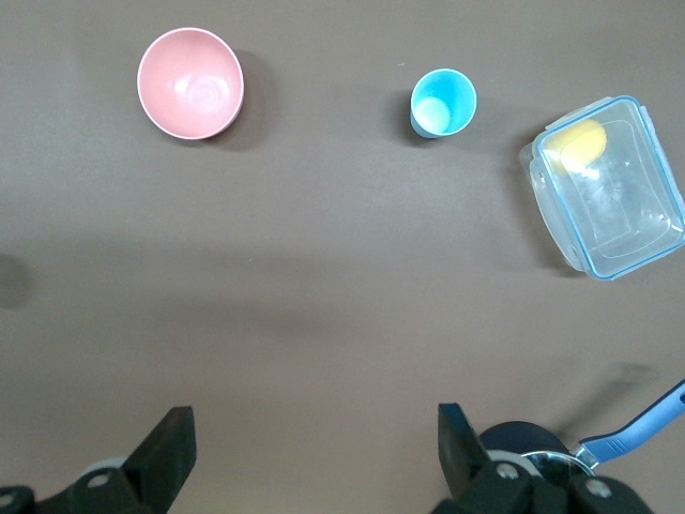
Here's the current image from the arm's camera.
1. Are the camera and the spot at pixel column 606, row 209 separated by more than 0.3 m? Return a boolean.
True
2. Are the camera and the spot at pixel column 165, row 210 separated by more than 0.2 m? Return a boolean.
True
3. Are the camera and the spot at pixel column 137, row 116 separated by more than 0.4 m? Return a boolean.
True
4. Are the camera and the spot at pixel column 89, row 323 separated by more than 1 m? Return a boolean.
False
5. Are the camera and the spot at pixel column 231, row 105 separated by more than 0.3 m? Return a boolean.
True
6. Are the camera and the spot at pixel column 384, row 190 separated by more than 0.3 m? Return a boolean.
True
